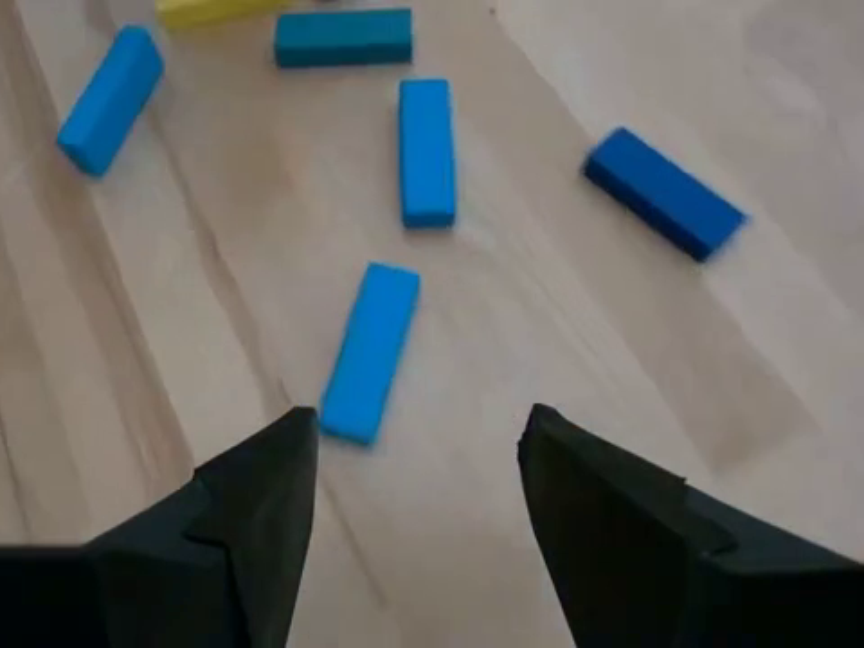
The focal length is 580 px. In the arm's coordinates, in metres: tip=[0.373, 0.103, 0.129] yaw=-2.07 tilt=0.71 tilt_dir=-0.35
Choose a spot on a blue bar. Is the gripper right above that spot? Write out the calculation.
Blue bar: pixel (373, 339)
Spot straight below the gripper: (437, 486)
Gap right in the picture ≈ -0.025 m
Gap up in the picture ≈ 0.059 m
Picture right, in the arm's axes = (cos(yaw), sin(yaw)) = (cos(-2.07), sin(-2.07)) = (-0.479, -0.878)
Picture up, in the arm's axes = (-sin(yaw), cos(yaw)) = (0.878, -0.479)
Move = gap right × picture right + gap up × picture up = -0.025 × (-0.479, -0.878) + 0.059 × (0.878, -0.479) = (0.064, -0.006) m
Target = tip + move = (0.373, 0.103) + (0.064, -0.006) = (0.437, 0.097) m
Length of the move = √(0.064² + (-0.006)²) = 0.064 m
Lined up (within 0.02 m)? 0.064 ≥ 0.02, so no
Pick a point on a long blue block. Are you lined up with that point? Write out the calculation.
Long blue block: pixel (674, 200)
Spot straight below the gripper: (437, 486)
Gap right in the picture ≈ 0.109 m
Gap up in the picture ≈ 0.123 m
Picture right, in the arm's axes = (cos(yaw), sin(yaw)) = (cos(-2.07), sin(-2.07)) = (-0.479, -0.878)
Picture up, in the arm's axes = (-sin(yaw), cos(yaw)) = (0.878, -0.479)
Move = gap right × picture right + gap up × picture up = 0.109 × (-0.479, -0.878) + 0.123 × (0.878, -0.479) = (0.056, -0.155) m
Target = tip + move = (0.373, 0.103) + (0.056, -0.155) = (0.429, -0.052) m
Length of the move = √(0.056² + (-0.155)²) = 0.165 m
Lined up (within 0.02 m)? 0.165 ≥ 0.02, so no
